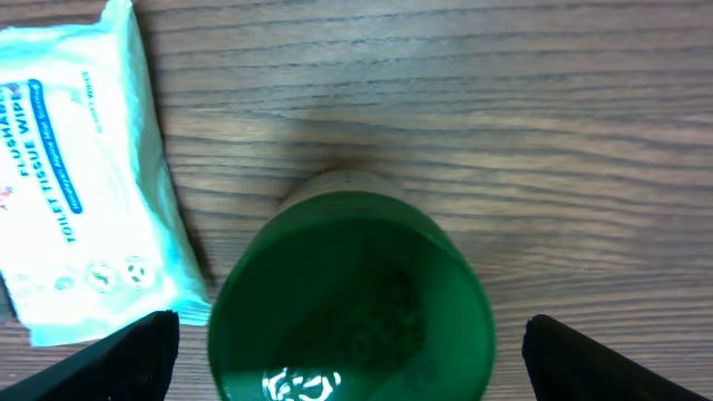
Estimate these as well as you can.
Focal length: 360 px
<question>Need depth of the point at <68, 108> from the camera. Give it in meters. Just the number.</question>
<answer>0.127</answer>
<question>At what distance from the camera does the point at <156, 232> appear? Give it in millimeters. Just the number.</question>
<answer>142</answer>
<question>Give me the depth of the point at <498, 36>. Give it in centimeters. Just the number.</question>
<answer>14.9</answer>
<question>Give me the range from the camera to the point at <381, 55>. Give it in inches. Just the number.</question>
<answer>5.9</answer>
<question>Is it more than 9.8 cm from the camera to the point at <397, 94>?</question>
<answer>yes</answer>
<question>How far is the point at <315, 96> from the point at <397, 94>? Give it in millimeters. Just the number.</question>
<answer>34</answer>
